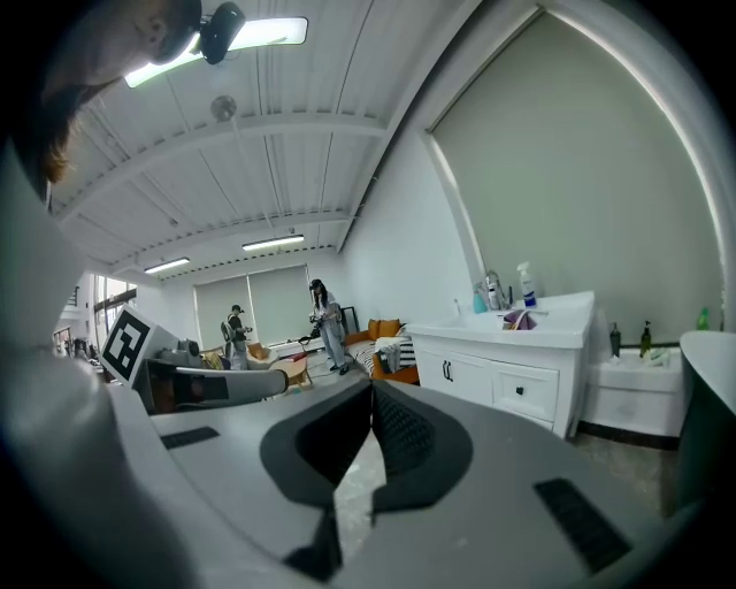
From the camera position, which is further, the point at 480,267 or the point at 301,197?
the point at 301,197

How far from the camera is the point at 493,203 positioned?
1.03 metres

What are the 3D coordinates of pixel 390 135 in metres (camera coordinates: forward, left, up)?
(1.467, -0.200, 1.688)

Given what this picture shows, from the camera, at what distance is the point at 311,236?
12.667 ft

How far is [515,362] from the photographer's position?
1.721 feet

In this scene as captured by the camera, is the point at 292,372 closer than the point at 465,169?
No

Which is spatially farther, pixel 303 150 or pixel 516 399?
pixel 303 150

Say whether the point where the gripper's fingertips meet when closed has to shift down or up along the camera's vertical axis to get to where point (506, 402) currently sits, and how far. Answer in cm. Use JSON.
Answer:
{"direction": "down", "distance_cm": 40.9}

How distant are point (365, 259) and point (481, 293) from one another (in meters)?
2.40

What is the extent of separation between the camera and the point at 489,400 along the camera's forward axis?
65.0 cm

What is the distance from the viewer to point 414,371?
1496 millimetres

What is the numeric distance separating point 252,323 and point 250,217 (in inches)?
104.77

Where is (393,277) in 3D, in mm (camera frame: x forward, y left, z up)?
(2313, -300, 211)

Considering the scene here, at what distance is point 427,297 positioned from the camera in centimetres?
172.3

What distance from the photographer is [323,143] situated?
1.58 m

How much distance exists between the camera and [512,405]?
0.52m

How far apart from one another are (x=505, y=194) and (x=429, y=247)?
0.78 m

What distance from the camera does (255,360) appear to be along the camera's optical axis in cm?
314.9

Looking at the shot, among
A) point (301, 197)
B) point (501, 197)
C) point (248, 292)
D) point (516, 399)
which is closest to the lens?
point (516, 399)

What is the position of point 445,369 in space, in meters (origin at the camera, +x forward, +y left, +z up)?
(0.920, -0.430, -0.444)

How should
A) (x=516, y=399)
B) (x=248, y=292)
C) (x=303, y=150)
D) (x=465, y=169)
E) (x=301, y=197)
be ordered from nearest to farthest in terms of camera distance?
(x=516, y=399) < (x=465, y=169) < (x=303, y=150) < (x=301, y=197) < (x=248, y=292)

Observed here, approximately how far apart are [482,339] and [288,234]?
3.92m

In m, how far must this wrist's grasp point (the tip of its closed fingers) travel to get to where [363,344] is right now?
2.64

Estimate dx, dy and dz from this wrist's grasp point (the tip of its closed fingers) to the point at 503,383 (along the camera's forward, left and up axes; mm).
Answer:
(475, -561, -327)

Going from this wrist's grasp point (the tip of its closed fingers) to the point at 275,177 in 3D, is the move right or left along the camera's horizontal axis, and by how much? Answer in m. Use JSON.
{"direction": "left", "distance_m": 1.261}

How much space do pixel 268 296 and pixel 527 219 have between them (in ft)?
16.17

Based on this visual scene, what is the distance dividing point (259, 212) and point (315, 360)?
3.10 meters
